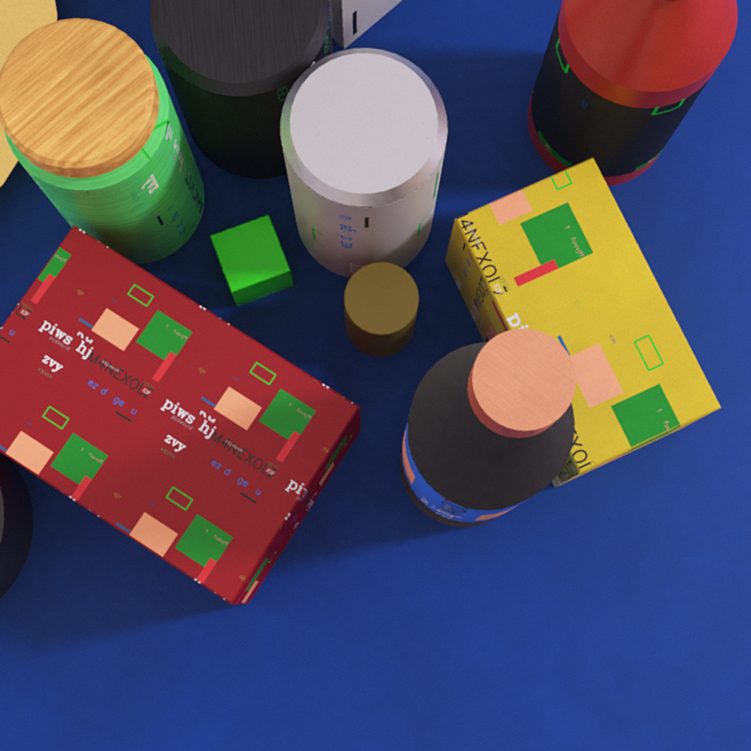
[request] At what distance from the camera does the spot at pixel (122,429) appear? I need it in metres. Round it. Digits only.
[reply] 0.51
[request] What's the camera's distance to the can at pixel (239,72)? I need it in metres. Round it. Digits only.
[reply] 0.51
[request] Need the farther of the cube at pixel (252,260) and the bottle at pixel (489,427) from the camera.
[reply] cube
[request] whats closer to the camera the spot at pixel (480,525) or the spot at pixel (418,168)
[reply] spot at pixel (418,168)
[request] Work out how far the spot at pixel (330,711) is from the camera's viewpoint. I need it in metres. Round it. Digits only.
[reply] 0.57
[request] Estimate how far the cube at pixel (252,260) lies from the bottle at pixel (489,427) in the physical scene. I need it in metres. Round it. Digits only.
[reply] 0.23
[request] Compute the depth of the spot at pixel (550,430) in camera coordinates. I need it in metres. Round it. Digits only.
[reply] 0.42
